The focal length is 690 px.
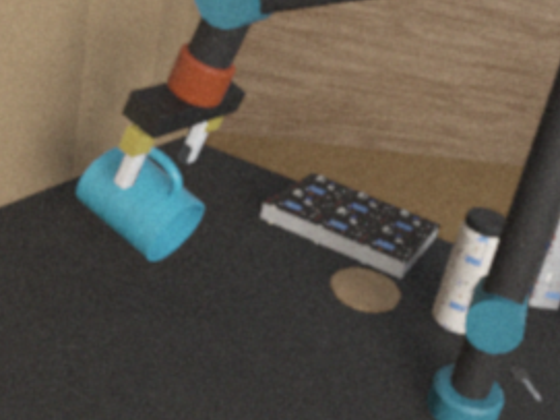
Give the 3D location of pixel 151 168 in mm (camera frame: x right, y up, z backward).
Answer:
(-132, 45, -768)

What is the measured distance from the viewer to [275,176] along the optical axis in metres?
1.151

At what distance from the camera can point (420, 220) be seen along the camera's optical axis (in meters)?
1.046

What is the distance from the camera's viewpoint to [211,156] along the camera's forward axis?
1.177m

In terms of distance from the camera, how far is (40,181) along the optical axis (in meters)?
0.975

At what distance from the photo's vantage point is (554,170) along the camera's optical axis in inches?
22.41

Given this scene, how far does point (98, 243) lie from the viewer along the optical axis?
2.940 feet

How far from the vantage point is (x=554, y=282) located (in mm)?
911

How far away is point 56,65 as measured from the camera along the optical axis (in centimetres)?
91.3

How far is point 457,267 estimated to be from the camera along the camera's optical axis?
2.662 ft

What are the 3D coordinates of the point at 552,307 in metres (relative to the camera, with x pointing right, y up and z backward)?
(0.378, -0.139, -0.930)

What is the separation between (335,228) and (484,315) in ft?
1.199

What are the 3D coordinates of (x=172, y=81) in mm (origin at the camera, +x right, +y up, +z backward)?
(-99, 121, -676)

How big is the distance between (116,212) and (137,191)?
2.9cm
